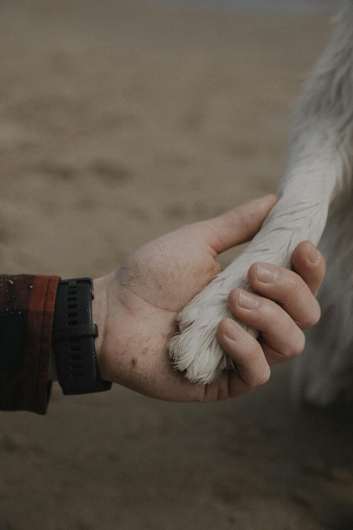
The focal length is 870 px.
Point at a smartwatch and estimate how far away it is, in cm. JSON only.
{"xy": [76, 338], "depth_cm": 52.1}
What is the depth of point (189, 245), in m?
0.563
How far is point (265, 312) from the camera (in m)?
0.500
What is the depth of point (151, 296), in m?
0.546
